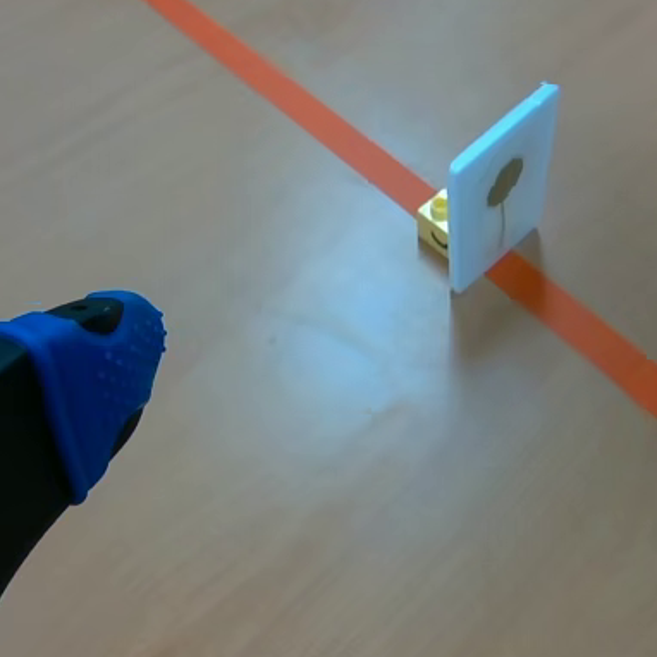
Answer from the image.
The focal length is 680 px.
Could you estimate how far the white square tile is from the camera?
26.5 centimeters from the camera.
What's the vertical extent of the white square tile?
It stands 7.3 centimeters high.
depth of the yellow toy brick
It's 29.8 centimeters away.
